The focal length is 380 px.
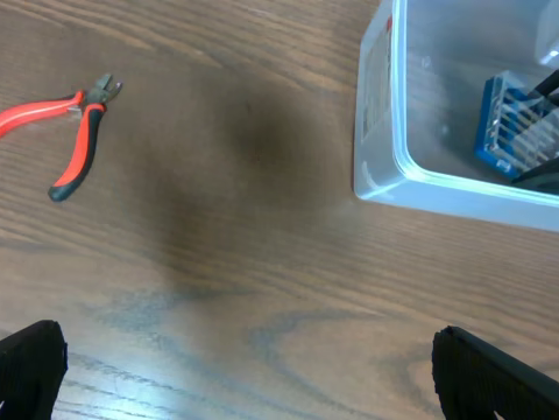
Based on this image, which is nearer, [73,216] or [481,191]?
[481,191]

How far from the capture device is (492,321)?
0.326 m

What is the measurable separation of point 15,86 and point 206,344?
25.2cm

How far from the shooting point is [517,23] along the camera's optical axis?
37.7 centimetres

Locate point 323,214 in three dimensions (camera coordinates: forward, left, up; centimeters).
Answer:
(31.5, -3.5, -0.3)

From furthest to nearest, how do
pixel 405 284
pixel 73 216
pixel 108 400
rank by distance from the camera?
pixel 405 284, pixel 73 216, pixel 108 400

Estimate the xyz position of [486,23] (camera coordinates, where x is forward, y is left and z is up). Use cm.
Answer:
(38.6, -20.3, 18.3)

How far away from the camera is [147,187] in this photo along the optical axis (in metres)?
0.289

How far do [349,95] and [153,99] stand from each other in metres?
0.174

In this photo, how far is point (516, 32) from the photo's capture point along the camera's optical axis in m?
0.384

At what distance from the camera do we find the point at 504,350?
32.2 centimetres

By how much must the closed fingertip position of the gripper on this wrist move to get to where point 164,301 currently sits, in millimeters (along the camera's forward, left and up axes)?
(177, 76, -33)

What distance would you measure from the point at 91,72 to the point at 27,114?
6.1 centimetres

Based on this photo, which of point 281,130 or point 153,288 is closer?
point 153,288

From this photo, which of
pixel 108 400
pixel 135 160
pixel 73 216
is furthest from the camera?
pixel 135 160

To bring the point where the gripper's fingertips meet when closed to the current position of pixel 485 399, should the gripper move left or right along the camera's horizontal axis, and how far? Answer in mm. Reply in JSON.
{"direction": "right", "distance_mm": 50}

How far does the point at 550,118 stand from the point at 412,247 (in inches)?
6.24

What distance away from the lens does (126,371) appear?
10.06 inches

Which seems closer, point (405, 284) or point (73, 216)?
point (73, 216)

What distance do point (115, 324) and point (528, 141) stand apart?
358mm

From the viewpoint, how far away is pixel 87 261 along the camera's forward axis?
10.48 inches

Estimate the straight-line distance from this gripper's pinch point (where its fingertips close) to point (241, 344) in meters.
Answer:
0.194

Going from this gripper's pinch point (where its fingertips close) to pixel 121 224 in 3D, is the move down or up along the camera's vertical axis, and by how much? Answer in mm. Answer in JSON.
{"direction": "up", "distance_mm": 23}

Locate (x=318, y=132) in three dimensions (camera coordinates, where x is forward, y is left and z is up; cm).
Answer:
(33.2, -3.3, 6.7)

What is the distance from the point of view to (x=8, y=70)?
0.938ft

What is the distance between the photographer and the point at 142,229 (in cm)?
28.0

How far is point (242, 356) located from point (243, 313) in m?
0.031
